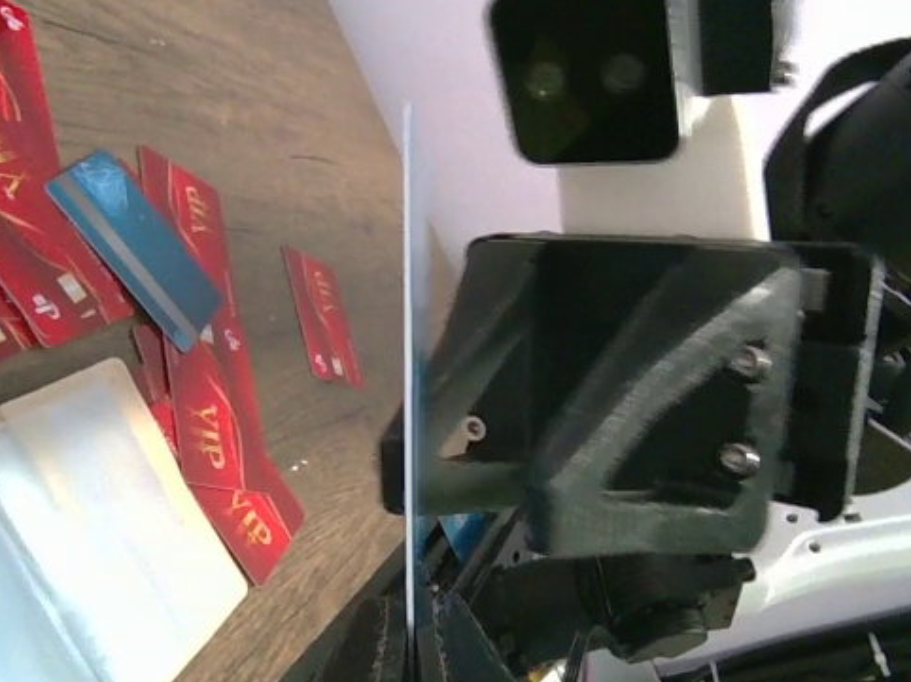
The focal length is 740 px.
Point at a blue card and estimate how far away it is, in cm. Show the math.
Position in the image: (106, 206)
Endpoints: (74, 166), (206, 324)
Apparent size = √((206 − 74)² + (324 − 166)²) = 206 px
Actual size ≈ 8.5 cm
Distance = focal length × actual size ÷ apparent size = 740 × 8.5 ÷ 206 = 30.5 cm
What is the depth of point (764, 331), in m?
0.146
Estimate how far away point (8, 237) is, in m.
0.257
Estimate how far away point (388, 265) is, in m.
0.572
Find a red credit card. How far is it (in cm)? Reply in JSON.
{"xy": [312, 278], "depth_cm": 45.3}
